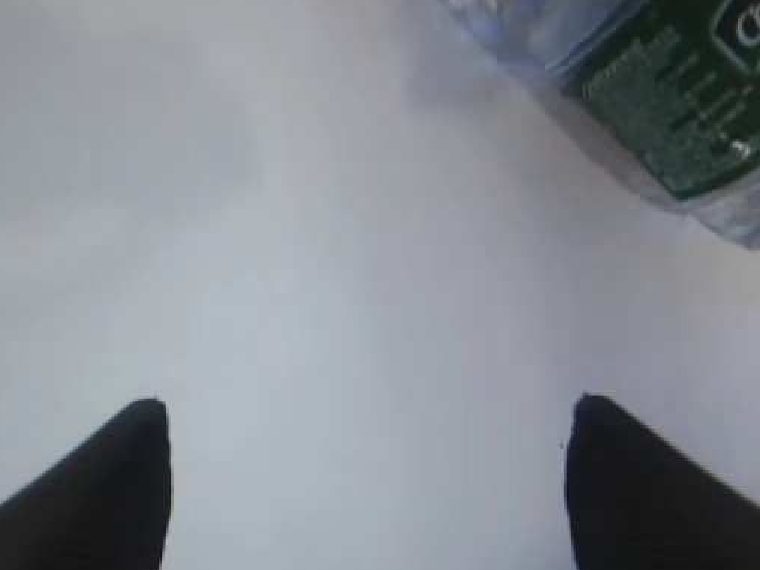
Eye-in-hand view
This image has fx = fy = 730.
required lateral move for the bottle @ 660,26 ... right
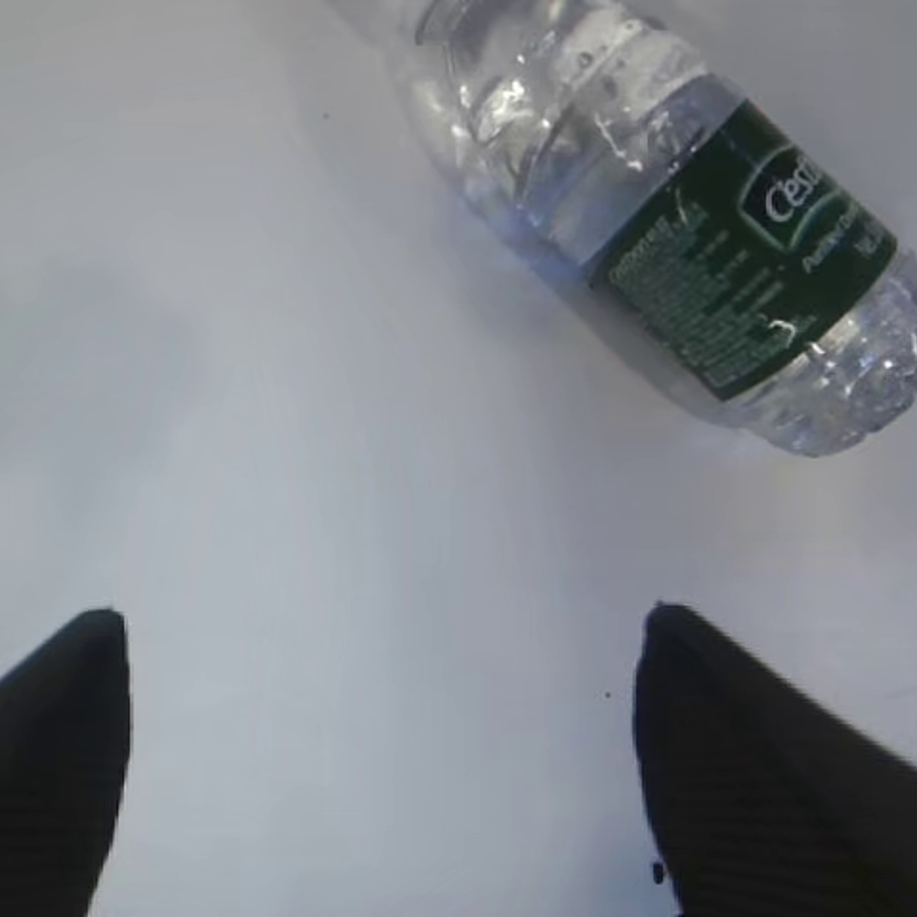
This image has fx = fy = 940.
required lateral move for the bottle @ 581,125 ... right
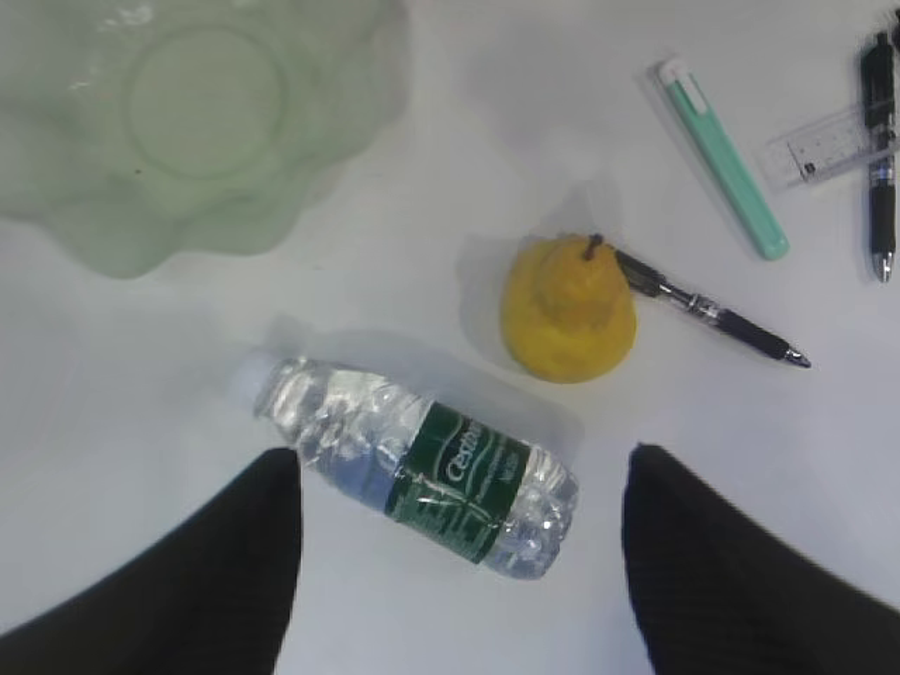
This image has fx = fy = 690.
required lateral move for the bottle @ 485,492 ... right
